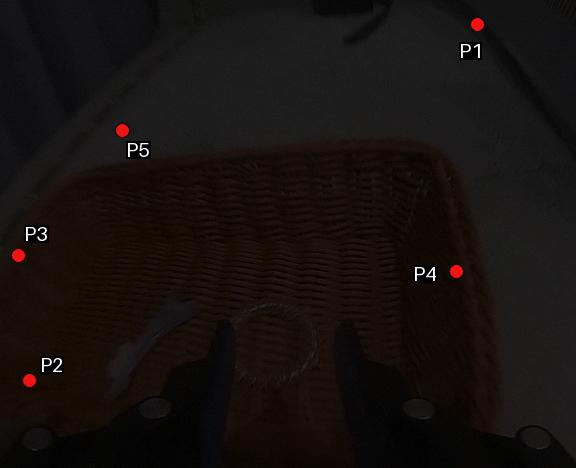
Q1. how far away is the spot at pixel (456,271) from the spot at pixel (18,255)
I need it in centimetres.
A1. ~27.1 cm.

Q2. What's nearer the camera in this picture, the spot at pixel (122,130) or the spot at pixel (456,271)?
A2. The spot at pixel (456,271).

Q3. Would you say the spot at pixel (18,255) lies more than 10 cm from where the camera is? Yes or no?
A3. Yes.

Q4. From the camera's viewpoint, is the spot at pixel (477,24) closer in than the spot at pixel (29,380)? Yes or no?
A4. No.

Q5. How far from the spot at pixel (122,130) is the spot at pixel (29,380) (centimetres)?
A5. ~36.8 cm.

